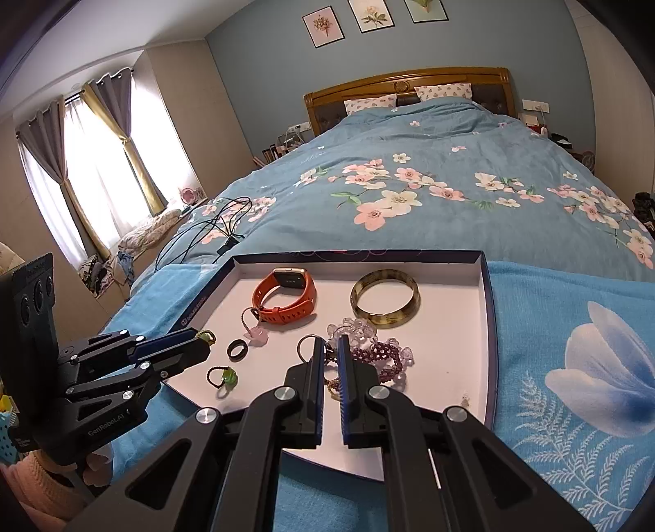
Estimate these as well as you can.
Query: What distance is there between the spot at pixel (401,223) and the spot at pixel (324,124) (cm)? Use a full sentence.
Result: The vector from the spot at pixel (401,223) to the spot at pixel (324,124) has a length of 204.3 cm.
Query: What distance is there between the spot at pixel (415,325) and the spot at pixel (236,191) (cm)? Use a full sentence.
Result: The vector from the spot at pixel (415,325) to the spot at pixel (236,191) has a length of 114.7 cm.
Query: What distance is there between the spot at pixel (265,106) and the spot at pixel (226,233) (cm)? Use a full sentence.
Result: The vector from the spot at pixel (265,106) to the spot at pixel (226,233) has a length of 218.6 cm.
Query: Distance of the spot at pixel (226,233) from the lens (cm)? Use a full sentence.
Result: Relative to the camera, the spot at pixel (226,233) sits at a depth of 78.1 cm.
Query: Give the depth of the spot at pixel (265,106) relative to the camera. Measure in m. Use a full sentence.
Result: From where the picture was taken, the spot at pixel (265,106) is about 2.115 m away.
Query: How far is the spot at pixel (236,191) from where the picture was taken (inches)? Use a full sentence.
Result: The spot at pixel (236,191) sits 43.4 in from the camera.
